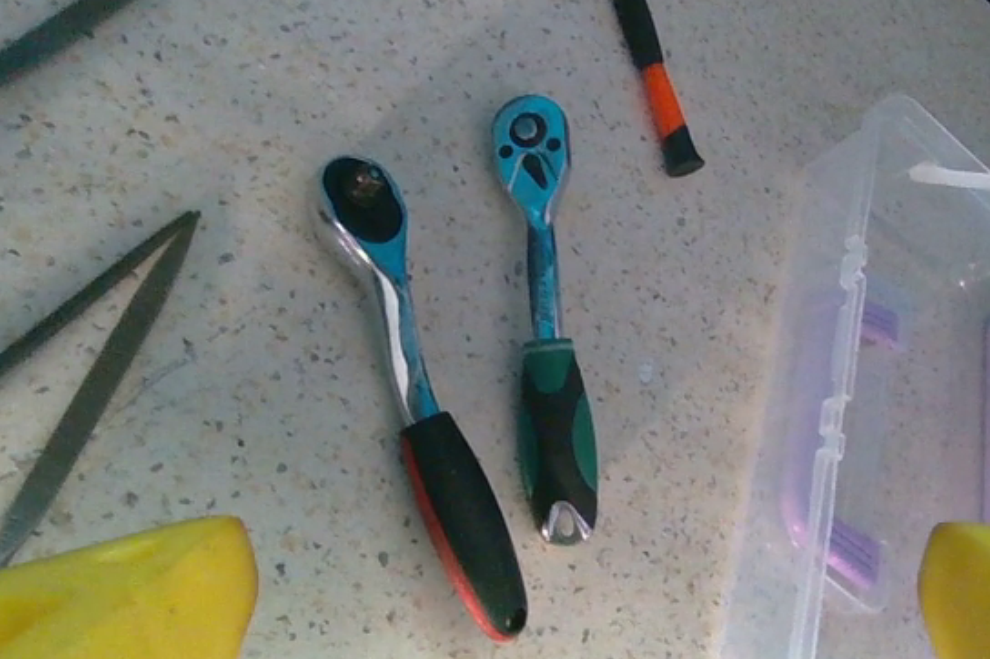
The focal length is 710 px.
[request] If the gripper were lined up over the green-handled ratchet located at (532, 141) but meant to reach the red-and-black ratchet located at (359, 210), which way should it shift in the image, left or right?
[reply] Left.
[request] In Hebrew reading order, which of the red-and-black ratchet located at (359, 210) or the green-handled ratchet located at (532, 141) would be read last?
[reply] The red-and-black ratchet.
